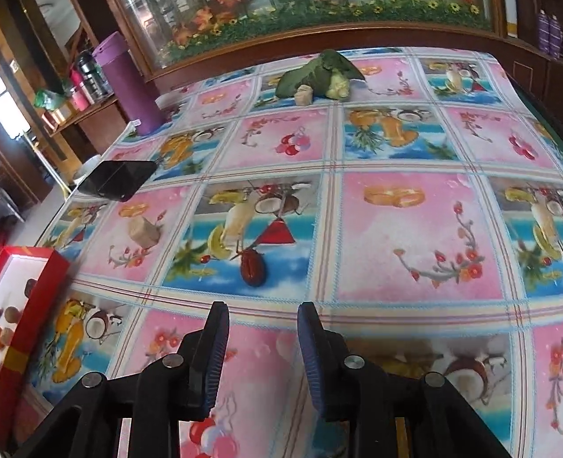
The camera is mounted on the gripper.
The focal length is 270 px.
Which object has the greater depth, the spot at pixel <37, 270> or the spot at pixel <473, 276>? spot at pixel <37, 270>
What's the camera depth reading for the spot at pixel <136, 107> (inches)? 17.1
What's the distance from my viewpoint to the dark-red wrinkled date seen at <252, 269> (inches)? 7.5
From this vantage point, how far off is the spot at pixel <271, 268> (inches)? 7.9
Quick one: the spot at pixel <246, 245> or the spot at pixel <46, 203>, which is farther out from the camera? spot at pixel <46, 203>
How far does the spot at pixel <157, 42> lie from the point of view of this shot (inches)? 44.2
Please give distance of the spot at pixel <136, 107> from the dark-red wrinkled date seen at <252, 269>. (Unit: inches) 17.3
Next, the distance between the spot at pixel <46, 203> and the spot at pixel <246, 245>. (Unit: inches) 144.2
